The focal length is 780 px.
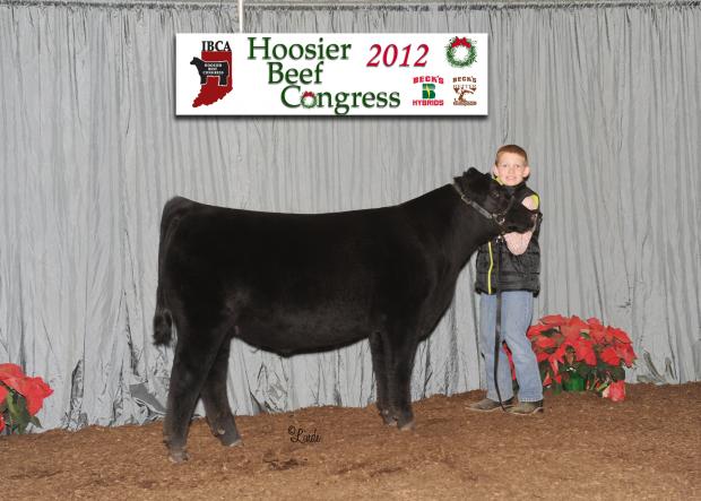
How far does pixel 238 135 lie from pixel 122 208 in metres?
0.94

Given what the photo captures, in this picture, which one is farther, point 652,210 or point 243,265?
point 652,210

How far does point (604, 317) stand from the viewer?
19.1ft

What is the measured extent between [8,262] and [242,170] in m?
1.68

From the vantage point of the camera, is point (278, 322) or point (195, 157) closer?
point (278, 322)

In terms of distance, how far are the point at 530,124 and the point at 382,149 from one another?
43.8 inches

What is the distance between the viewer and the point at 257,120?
552cm

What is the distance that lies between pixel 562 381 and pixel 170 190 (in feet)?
9.97

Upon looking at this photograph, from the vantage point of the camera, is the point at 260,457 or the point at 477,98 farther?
the point at 477,98

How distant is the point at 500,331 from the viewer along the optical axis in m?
4.88

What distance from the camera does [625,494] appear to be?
3273mm

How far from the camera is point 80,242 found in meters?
5.27

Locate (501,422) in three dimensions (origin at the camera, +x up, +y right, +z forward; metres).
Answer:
(-1.02, 0.90, 4.65)

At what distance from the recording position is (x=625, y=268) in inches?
230

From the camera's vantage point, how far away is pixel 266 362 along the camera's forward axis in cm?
550

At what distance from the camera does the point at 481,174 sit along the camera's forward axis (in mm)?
4520

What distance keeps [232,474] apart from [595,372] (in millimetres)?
2801

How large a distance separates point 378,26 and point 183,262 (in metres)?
2.56

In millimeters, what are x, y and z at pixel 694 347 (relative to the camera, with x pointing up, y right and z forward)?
(-736, 2604, 5918)

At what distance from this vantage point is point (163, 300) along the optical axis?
4156mm

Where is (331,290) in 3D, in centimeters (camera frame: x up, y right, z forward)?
(-21, -10, 410)
